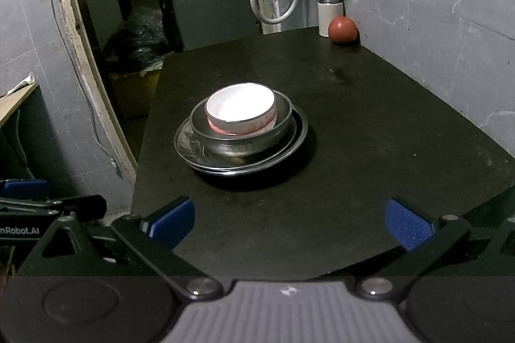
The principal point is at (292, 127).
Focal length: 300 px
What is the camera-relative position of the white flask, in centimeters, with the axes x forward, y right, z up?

(73.2, 9.7, 28.9)

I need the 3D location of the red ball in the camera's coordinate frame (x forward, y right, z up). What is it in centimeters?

(67.6, 12.1, 23.0)

